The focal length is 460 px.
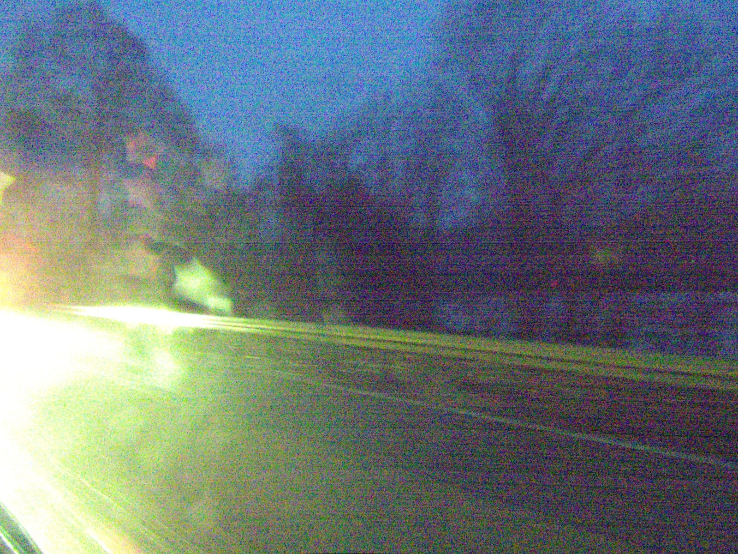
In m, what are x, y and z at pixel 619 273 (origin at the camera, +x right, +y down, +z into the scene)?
(14.30, -0.20, 26.85)

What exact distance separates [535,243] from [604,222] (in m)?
6.51

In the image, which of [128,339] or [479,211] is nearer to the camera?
[128,339]

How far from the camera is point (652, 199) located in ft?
81.9

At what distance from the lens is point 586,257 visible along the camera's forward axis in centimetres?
2744

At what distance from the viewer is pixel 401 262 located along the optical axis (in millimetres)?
39705

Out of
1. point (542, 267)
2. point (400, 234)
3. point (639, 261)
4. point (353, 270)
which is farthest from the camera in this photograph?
point (353, 270)

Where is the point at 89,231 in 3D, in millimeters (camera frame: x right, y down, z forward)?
(-16549, -2632, 26672)

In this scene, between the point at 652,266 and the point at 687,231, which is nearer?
the point at 687,231

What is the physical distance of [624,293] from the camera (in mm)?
25484

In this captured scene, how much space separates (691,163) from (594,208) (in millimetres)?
4847

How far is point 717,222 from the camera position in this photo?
906 inches

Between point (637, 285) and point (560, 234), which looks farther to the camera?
point (560, 234)

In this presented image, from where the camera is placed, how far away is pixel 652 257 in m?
24.5

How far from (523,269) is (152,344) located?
1038 inches

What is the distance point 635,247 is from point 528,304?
275 inches

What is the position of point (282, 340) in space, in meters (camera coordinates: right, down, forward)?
(-1.91, 1.36, 10.02)

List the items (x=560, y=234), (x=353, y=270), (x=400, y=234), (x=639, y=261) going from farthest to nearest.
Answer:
(x=353, y=270), (x=400, y=234), (x=560, y=234), (x=639, y=261)

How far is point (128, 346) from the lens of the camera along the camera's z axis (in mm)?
11188

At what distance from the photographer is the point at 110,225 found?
24.9 m

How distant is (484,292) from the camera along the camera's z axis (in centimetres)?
2607

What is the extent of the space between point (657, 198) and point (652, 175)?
1285 mm

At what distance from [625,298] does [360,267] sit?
23.4 metres
